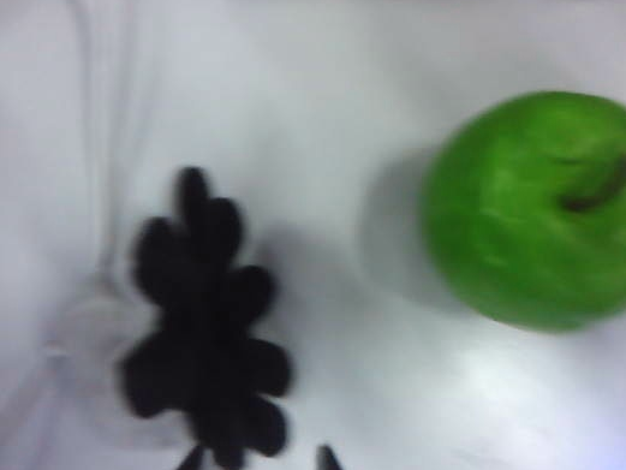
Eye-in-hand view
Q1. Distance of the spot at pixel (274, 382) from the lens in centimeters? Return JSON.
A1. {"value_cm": 19.5}

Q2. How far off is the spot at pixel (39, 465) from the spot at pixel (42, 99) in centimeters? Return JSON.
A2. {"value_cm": 13.3}

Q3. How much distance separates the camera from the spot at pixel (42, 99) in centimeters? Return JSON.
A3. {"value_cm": 20.9}

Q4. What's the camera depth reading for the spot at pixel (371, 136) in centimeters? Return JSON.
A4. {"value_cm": 22.7}

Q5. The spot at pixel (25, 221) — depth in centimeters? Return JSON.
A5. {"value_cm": 20.2}

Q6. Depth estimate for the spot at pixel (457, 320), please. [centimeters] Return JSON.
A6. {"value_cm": 22.0}

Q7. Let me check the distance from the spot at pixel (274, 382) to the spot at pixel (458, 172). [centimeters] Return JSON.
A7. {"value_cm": 9.7}

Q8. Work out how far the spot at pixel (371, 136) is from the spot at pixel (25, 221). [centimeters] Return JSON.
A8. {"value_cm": 13.7}

